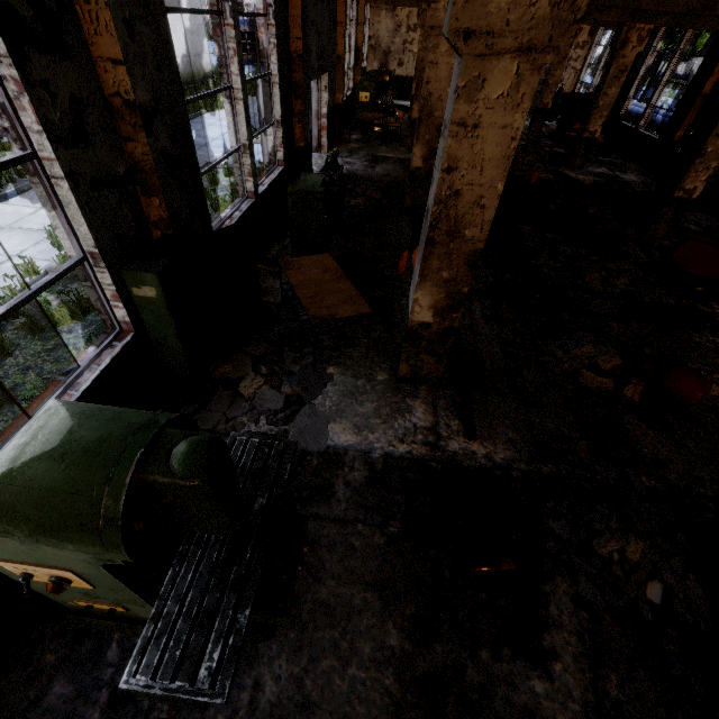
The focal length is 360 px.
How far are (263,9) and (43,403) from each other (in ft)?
23.2

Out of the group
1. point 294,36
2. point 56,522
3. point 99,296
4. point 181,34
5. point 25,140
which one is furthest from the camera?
point 181,34

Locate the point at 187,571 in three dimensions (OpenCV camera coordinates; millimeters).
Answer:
(-971, 1192, 2023)

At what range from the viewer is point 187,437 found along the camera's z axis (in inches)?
64.9

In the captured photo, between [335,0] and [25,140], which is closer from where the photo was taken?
[25,140]

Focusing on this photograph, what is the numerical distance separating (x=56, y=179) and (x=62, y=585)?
2.69 m

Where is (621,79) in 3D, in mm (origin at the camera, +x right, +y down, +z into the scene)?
(8369, -8942, 11469)

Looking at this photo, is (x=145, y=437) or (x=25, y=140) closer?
(x=145, y=437)

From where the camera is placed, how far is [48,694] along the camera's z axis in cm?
242

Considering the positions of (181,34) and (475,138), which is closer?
(475,138)

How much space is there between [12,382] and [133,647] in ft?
11.9

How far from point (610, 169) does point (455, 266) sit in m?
14.7

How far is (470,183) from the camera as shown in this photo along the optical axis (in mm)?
3012

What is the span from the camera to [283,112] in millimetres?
7262

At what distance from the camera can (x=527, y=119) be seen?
2033 centimetres

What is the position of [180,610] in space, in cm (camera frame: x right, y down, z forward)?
(-98, 137, 196)

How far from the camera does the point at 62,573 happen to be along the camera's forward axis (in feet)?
6.13

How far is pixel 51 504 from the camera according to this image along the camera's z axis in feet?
4.83

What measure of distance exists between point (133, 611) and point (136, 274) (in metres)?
2.56

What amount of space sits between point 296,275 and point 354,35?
16155mm

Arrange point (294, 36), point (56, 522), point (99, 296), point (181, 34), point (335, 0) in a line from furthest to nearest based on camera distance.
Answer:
point (181, 34), point (335, 0), point (294, 36), point (99, 296), point (56, 522)

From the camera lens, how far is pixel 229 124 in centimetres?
556

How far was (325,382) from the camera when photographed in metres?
4.64
